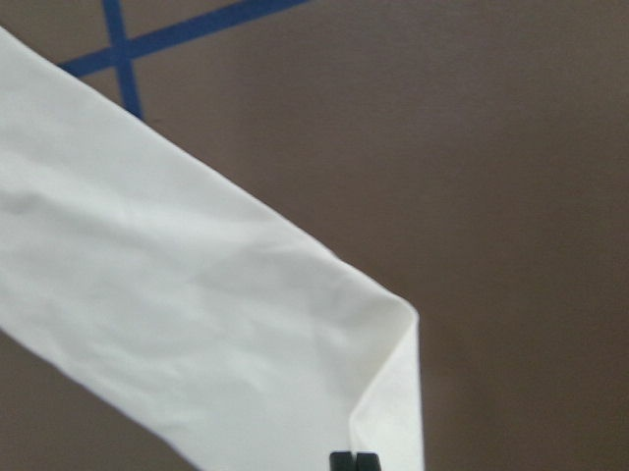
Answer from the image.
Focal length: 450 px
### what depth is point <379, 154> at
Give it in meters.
About 0.199m.

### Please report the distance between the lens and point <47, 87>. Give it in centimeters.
About 23.6cm.

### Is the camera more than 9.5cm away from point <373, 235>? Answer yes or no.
Yes.

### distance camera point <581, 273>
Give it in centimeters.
About 18.3cm.

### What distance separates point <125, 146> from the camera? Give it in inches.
About 8.9in.

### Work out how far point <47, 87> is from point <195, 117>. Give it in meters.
About 0.086m.

